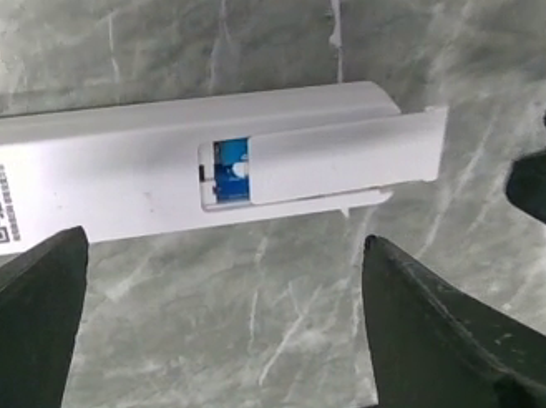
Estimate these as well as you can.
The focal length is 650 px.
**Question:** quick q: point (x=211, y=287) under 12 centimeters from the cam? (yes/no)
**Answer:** no

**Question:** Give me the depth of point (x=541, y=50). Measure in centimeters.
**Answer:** 21.8 centimeters

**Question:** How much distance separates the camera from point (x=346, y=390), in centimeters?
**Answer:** 28.3 centimeters

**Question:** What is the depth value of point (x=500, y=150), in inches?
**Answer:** 9.3 inches

